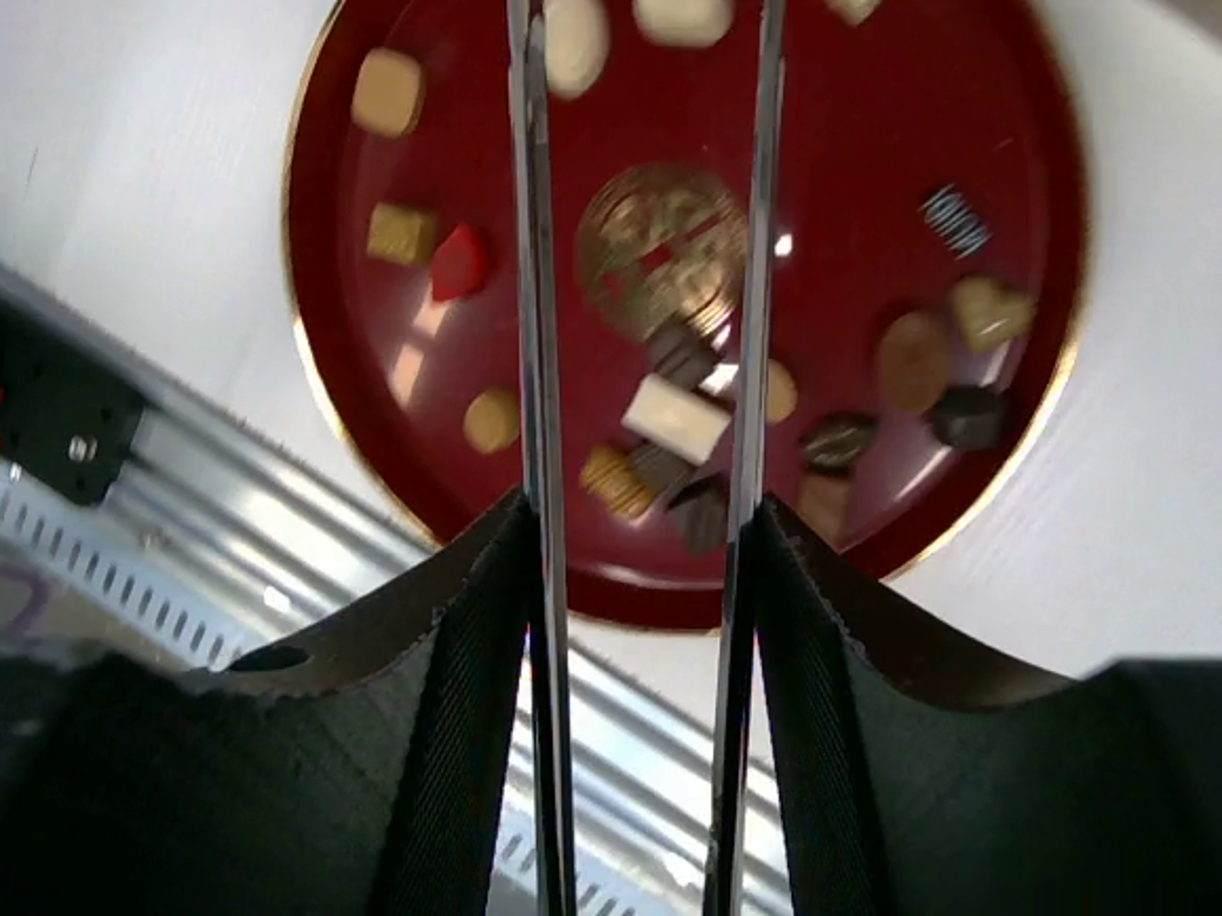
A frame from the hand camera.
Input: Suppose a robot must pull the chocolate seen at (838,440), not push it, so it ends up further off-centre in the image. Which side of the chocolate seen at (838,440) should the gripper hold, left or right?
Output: right
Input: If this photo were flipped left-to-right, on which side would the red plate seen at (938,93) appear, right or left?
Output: left
